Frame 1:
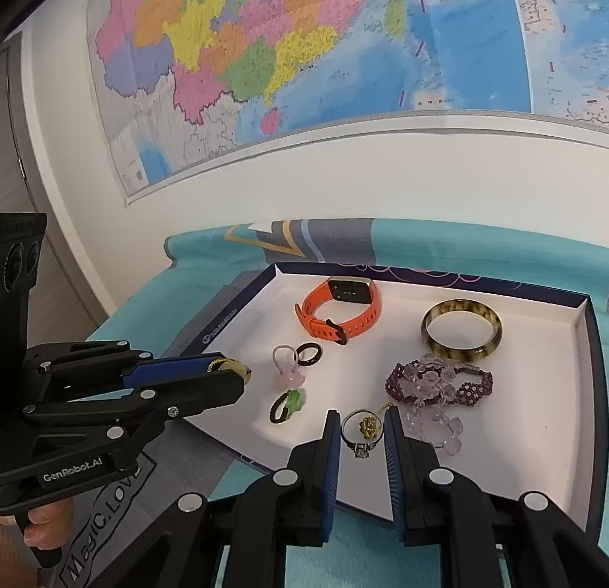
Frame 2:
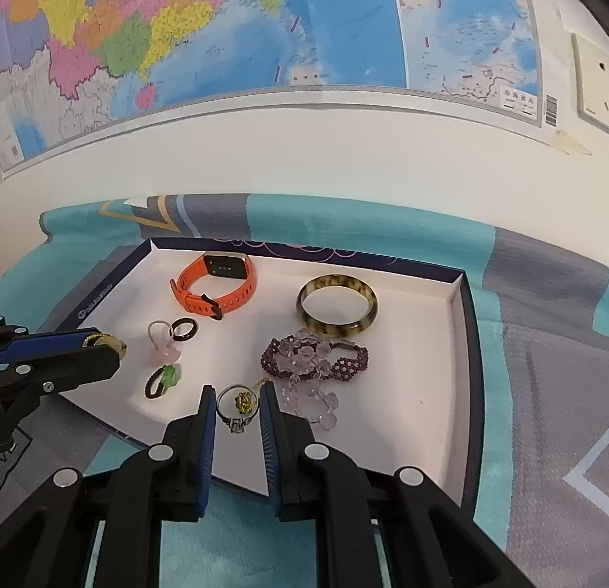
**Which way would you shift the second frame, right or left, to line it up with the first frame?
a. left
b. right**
b.

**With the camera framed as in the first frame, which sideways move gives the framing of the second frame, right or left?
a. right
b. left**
a.

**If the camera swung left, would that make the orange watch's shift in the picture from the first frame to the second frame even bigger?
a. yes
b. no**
b.

